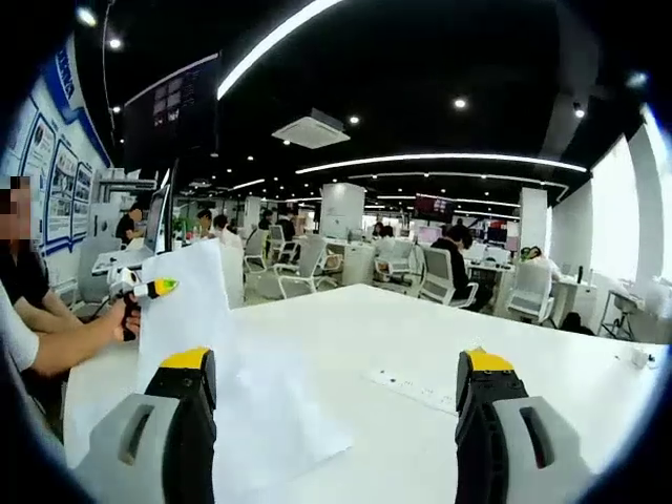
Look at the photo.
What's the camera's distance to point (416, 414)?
approx. 27.3 centimetres

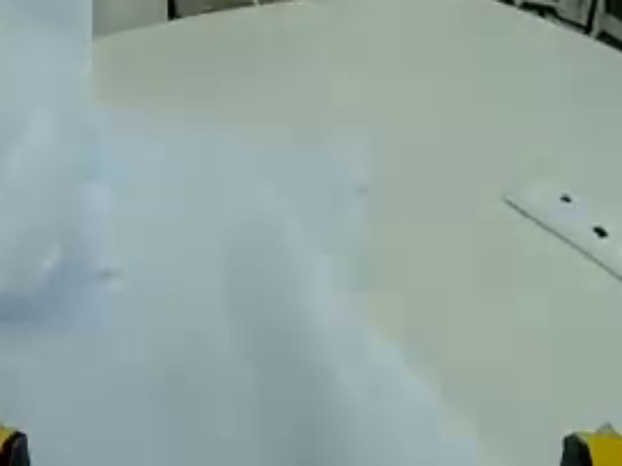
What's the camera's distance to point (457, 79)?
approx. 42.9 centimetres

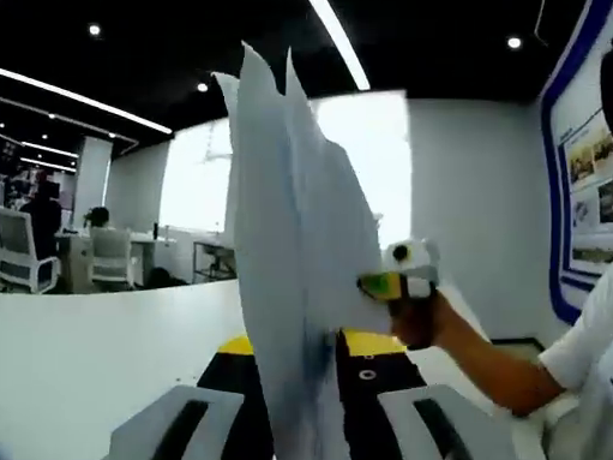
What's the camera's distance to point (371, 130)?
approx. 256.8 centimetres

